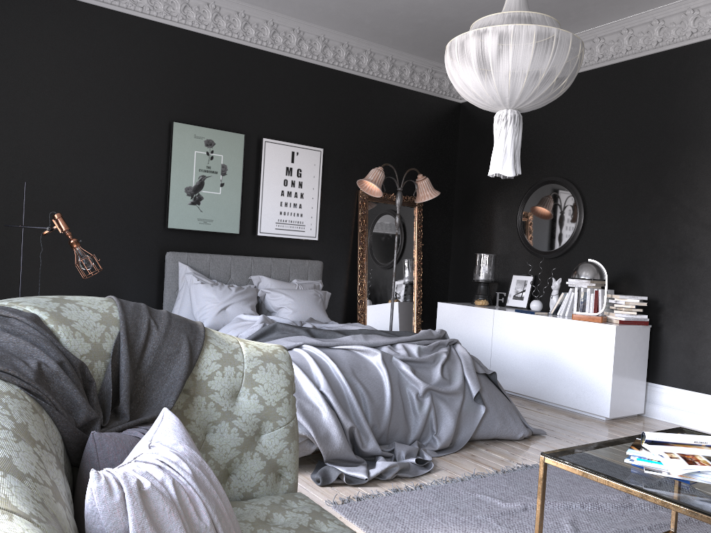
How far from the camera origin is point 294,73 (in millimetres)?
6846

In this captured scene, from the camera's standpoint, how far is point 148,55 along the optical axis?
19.6 ft

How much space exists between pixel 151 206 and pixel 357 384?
3117 millimetres

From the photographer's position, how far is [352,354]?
14.5 feet

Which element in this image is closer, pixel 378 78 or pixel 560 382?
pixel 560 382

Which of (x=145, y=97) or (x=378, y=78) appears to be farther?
(x=378, y=78)

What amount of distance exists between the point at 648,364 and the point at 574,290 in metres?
0.99

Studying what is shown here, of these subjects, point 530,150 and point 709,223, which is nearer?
point 709,223

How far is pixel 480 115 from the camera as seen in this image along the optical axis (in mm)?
7944

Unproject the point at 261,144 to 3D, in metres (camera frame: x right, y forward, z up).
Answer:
(-1.01, 6.61, 1.44)

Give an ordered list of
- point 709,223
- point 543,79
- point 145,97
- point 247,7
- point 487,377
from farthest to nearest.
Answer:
point 247,7 → point 145,97 → point 709,223 → point 487,377 → point 543,79

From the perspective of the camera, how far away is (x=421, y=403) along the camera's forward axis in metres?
4.38

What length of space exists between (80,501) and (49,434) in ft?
0.79

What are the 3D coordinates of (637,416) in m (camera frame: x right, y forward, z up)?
(2.69, 5.88, -1.32)

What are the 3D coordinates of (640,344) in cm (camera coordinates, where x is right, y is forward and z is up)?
(267, 576, -62)

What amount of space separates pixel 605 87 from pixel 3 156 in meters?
5.85

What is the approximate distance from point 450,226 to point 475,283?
89 centimetres

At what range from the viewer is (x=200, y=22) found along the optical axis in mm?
6174

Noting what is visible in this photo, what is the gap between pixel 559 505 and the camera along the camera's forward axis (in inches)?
135

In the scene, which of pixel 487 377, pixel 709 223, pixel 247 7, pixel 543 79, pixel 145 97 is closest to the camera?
pixel 543 79

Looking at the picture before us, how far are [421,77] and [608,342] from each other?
13.4 ft

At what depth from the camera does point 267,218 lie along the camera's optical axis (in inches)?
264

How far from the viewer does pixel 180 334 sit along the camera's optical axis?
2.18 metres
